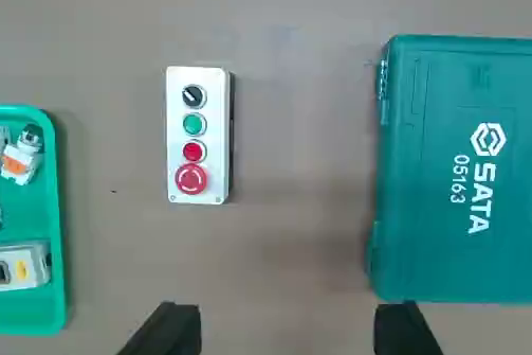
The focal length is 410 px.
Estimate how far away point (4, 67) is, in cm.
55.3
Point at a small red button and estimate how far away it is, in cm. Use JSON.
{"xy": [191, 151], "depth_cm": 49.9}
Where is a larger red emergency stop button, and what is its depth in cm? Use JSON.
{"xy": [189, 177], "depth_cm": 49.8}
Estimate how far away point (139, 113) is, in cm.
56.6
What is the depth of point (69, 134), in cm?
57.2
